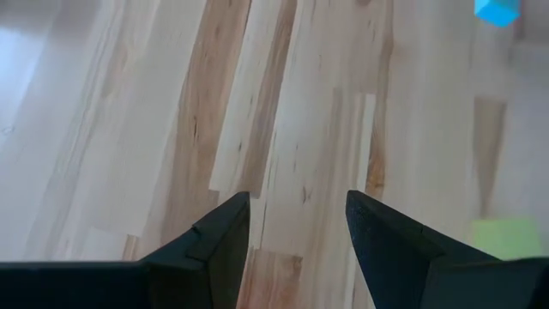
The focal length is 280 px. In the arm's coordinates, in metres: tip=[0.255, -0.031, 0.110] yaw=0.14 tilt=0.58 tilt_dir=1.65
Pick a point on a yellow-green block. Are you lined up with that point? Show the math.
Yellow-green block: pixel (506, 239)
Where the gripper would land: (283, 213)
Offset right in the image ≈ 0.192 m
Offset up in the image ≈ -0.022 m
Image right, in the arm's axes = (cos(yaw), sin(yaw)) = (cos(0.14), sin(0.14)) = (0.990, 0.140)
Image up, in the arm's axes = (-sin(yaw), cos(yaw)) = (-0.140, 0.990)
Move = offset right × image right + offset up × image up = 0.192 × (0.990, 0.140) + (-0.022) × (-0.140, 0.990) = (0.193, 0.005) m
New position = tip + move = (0.255, -0.031) + (0.193, 0.005) = (0.448, -0.026) m
Distance to move = √(0.193² + 0.005²) = 0.193 m
Lined up (within 0.02 m)? 0.193 ≥ 0.02, so no
